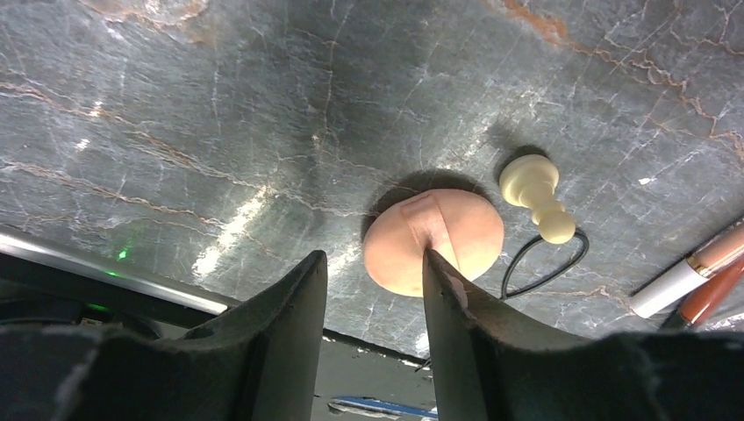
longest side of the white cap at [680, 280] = 0.04 m.
